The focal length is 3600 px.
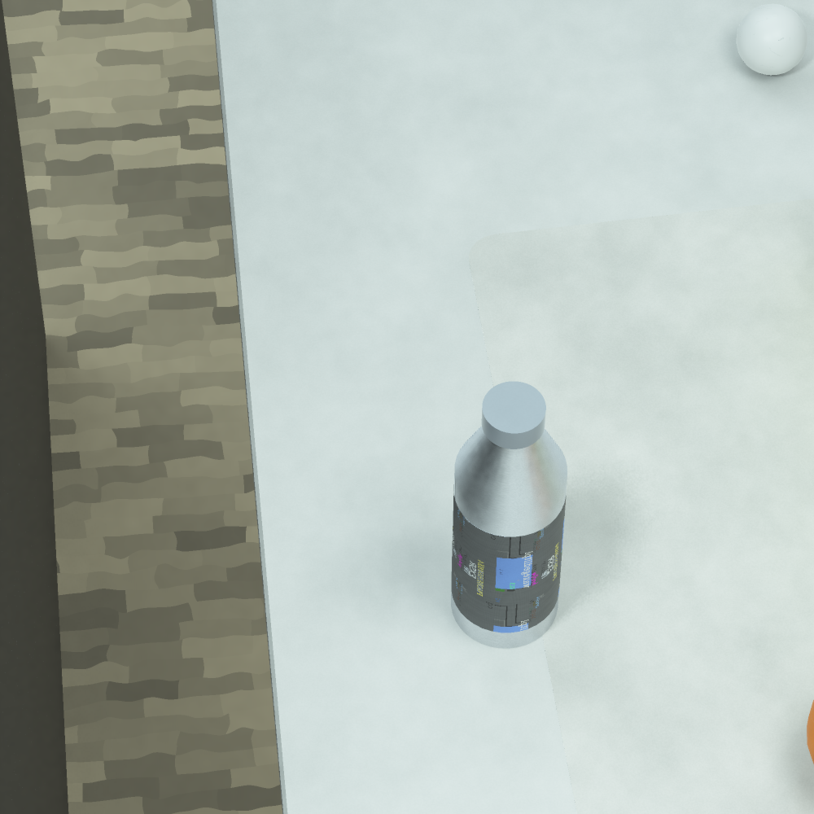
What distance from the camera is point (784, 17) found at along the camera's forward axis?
2.000 metres

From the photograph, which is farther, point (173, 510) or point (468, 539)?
point (173, 510)

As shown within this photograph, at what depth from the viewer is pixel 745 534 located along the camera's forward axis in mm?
1848

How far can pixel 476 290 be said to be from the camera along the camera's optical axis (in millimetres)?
1938

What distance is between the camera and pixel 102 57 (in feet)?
9.568

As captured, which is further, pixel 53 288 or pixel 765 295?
pixel 53 288

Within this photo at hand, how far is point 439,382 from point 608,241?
13.3cm

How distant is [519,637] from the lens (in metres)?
1.801

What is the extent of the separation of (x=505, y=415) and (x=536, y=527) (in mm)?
70

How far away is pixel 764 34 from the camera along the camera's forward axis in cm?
199.7

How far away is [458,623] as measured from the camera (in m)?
1.813

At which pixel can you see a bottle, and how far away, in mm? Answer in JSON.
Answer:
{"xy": [508, 522], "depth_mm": 1714}

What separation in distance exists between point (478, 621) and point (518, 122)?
0.341 meters

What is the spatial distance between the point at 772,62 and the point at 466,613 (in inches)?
15.73

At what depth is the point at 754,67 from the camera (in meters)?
2.011

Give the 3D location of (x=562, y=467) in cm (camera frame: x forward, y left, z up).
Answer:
(172.0, -7.5, -2.9)

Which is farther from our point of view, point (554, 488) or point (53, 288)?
point (53, 288)

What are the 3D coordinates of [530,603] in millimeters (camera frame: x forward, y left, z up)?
(1778, -61, -97)
